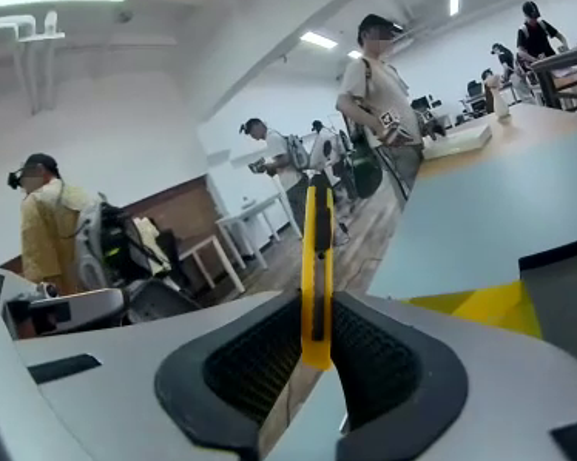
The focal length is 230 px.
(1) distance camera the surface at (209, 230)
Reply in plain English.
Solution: Close to 3.20 m.
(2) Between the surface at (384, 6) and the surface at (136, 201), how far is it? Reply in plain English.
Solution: My estimate is 5.76 m.
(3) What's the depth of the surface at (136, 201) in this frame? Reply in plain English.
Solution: Depth: 2.53 m.
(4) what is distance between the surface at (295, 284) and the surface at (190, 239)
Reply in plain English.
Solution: Approximately 1.36 m.
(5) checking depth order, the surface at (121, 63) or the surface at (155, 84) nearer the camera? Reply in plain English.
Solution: The surface at (121, 63), by the look of it.
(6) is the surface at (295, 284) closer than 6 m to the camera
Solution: yes
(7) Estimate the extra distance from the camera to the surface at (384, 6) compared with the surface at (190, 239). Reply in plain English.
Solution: The gap is 0.43 m.
